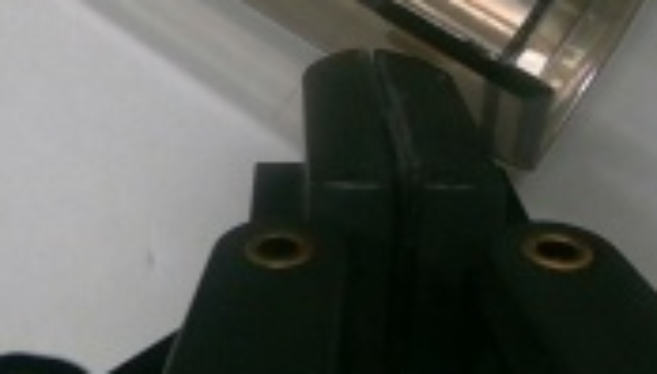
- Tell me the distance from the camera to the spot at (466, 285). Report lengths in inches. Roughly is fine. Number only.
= 3
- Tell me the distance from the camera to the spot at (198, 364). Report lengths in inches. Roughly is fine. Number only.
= 2
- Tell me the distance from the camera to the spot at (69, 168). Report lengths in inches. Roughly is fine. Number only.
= 5
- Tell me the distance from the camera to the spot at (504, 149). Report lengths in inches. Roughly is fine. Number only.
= 4
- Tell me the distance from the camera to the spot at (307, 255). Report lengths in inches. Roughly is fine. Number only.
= 3
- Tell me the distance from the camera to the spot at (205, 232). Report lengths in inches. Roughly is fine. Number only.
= 5
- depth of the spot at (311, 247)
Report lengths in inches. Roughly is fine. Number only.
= 3
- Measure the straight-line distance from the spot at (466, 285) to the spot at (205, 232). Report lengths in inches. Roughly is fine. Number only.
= 2
